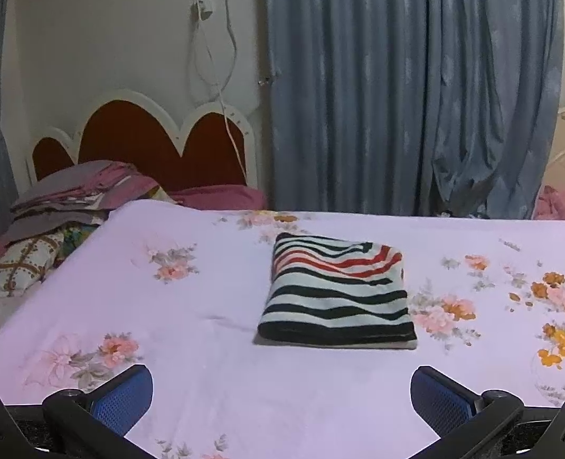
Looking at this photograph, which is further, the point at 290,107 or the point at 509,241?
the point at 290,107

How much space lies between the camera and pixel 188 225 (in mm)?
852

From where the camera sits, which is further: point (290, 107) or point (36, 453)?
point (290, 107)

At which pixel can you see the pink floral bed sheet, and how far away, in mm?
(199,310), 570 mm

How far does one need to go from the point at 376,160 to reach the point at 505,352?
1491mm

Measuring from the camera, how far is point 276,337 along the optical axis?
510 mm

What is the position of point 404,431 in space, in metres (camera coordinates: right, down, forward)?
(0.128, 0.207, 0.358)

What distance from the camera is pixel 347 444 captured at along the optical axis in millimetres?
349

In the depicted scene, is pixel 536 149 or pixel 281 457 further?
pixel 536 149

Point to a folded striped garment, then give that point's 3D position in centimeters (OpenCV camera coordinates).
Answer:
[336,300], at (7.7, 10.0, 55.5)

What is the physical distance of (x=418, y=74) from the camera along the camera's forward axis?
1692mm

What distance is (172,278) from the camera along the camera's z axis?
658 millimetres

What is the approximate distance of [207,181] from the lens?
6.493 ft

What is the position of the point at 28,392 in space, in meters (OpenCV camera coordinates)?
(-0.326, 0.197, 0.395)

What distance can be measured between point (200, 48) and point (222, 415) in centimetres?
182.3

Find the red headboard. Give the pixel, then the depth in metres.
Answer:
(146, 146), 1.941 metres

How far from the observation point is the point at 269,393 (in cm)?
42.1

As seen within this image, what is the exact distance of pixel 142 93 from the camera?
187.8 centimetres

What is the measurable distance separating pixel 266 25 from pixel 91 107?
101.3cm
